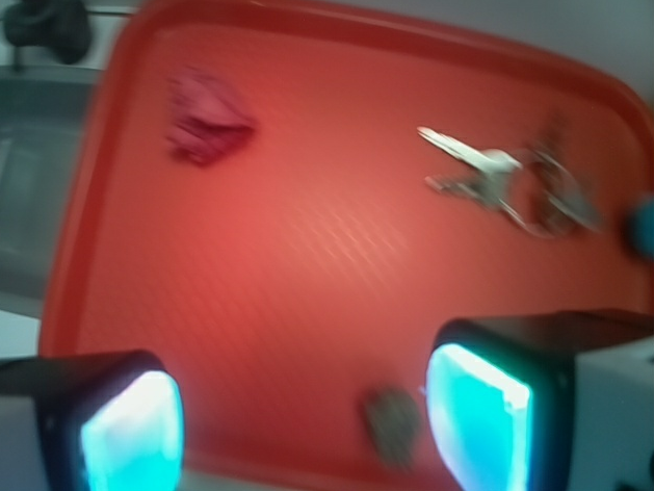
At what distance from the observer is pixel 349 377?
208 mm

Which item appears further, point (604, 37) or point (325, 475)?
point (604, 37)

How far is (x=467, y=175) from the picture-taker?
0.755 feet

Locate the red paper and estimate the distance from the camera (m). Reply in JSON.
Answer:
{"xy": [206, 118], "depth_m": 0.206}

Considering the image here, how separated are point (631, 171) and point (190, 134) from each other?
1.025ft

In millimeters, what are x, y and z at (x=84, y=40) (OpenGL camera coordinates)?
(-166, 142, -213)

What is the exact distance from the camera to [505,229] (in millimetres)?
227

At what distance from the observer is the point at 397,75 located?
23.7 centimetres

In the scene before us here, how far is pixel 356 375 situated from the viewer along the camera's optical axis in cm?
20.8

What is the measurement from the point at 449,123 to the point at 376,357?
0.162 meters

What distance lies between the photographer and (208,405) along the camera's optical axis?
199 millimetres

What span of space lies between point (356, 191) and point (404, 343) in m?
0.100

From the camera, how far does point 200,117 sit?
0.206m

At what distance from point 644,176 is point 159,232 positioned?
346 mm

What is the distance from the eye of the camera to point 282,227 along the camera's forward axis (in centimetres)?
21.8

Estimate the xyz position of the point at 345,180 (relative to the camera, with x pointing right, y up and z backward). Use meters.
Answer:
(0.012, 0.042, -0.224)
